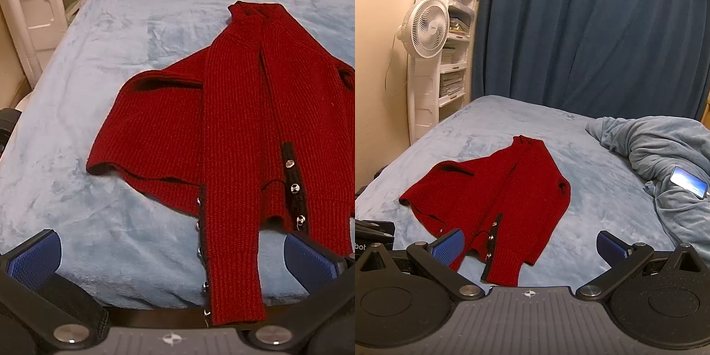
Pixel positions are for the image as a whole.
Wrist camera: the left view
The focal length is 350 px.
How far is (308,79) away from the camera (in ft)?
1.886

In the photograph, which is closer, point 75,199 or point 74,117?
point 75,199

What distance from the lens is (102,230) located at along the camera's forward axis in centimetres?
42.9

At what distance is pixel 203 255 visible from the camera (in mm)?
401

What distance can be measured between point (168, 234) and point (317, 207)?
0.628 feet

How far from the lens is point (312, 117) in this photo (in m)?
0.511

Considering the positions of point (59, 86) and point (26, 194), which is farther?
point (59, 86)

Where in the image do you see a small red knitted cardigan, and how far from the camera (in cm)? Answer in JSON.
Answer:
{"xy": [240, 119], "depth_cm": 51.6}

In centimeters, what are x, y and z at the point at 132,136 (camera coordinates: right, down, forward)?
(-6.9, -6.2, 52.0)

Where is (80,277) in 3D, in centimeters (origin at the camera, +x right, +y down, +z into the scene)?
(-11.8, 12.5, 39.8)

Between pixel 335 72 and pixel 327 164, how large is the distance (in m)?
0.248

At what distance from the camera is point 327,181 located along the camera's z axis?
432 millimetres

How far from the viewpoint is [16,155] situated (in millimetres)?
524

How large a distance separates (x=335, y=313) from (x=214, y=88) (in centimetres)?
53.1

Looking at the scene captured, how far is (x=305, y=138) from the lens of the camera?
482 mm

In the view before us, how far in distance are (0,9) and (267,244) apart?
1.300 meters

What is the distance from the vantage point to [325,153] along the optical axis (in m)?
0.463
